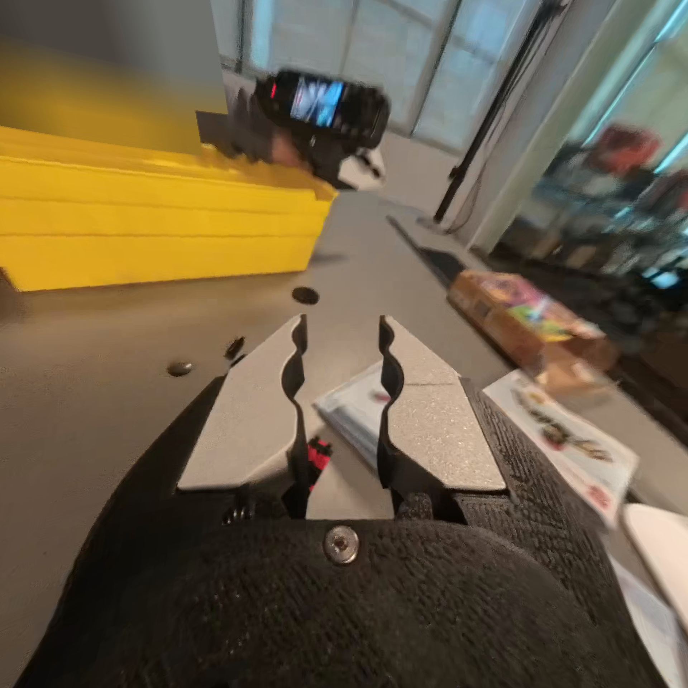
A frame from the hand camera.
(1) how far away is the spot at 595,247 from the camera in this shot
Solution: 138.5 in.
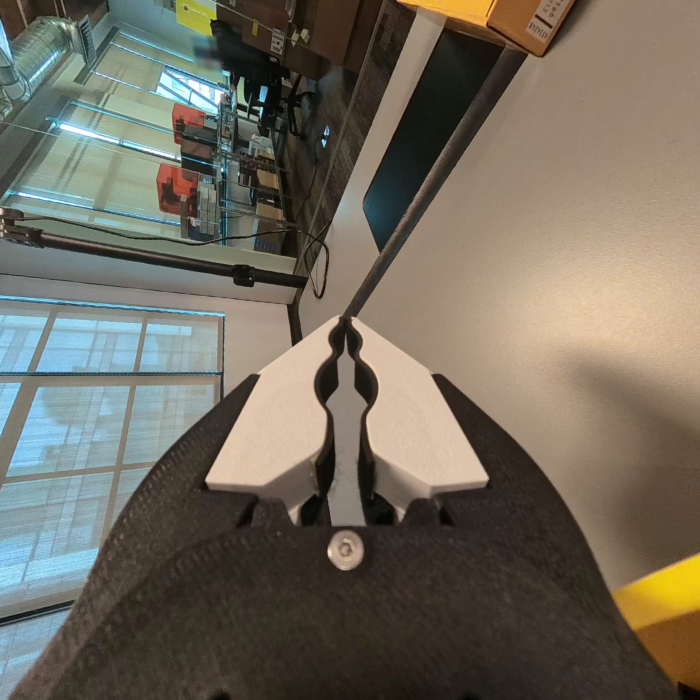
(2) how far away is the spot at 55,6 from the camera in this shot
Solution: 145.4 in.
